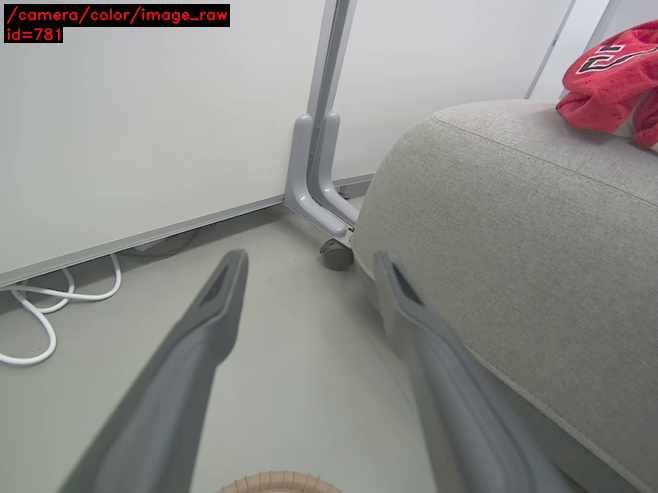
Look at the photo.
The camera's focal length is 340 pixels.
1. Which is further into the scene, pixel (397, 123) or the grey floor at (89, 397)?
pixel (397, 123)
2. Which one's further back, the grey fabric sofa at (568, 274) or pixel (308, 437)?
pixel (308, 437)
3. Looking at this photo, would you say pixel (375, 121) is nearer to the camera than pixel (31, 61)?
no
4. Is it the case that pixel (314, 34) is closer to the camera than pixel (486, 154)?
no
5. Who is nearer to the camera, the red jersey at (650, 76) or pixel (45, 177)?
the red jersey at (650, 76)
